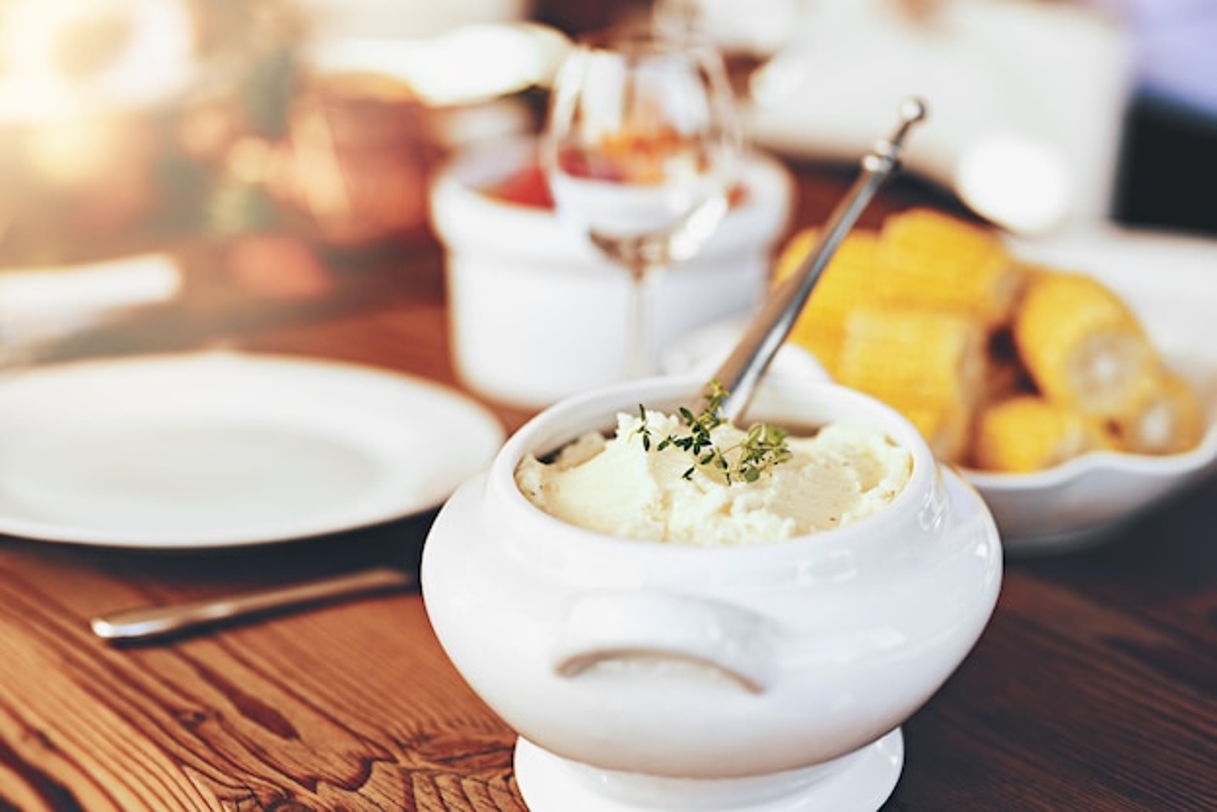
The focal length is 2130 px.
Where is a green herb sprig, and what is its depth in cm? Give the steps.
Position in the image: (714, 457)
Endpoints: (640, 420), (790, 457)
Span in the image = √((790 − 640)² + (457 − 420)²) = 154 px
Physical span ≈ 5.0 cm
Depth = focal length × physical span ÷ span in the image = 2130 × 5.0 ÷ 154 = 69.2 cm
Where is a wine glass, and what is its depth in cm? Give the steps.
Position in the image: (642, 156)
Endpoints: (638, 28), (646, 373)
Span in the image = √((646 − 638)² + (373 − 28)²) = 345 px
Physical span ≈ 15.4 cm
Depth = focal length × physical span ÷ span in the image = 2130 × 15.4 ÷ 345 = 95.1 cm
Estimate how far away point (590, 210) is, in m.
0.936
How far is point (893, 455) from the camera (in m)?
0.711
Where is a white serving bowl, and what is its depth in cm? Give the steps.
Position in the image: (576, 290)
Endpoints: (448, 294), (770, 259)
Span in the image = √((770 − 448)² + (294 − 259)²) = 324 px
Physical span ≈ 15.5 cm
Depth = focal length × physical span ÷ span in the image = 2130 × 15.5 ÷ 324 = 101.9 cm
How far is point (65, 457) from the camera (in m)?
0.936
